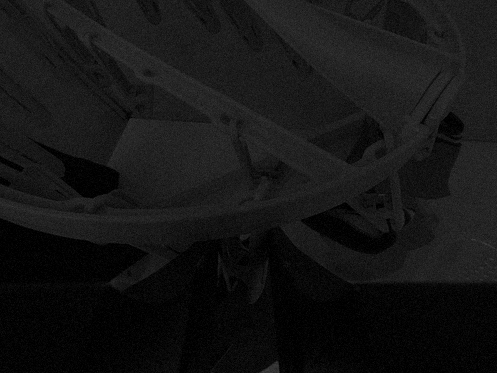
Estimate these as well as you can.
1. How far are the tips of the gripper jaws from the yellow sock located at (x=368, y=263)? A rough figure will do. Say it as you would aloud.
two hundred ninety-one millimetres
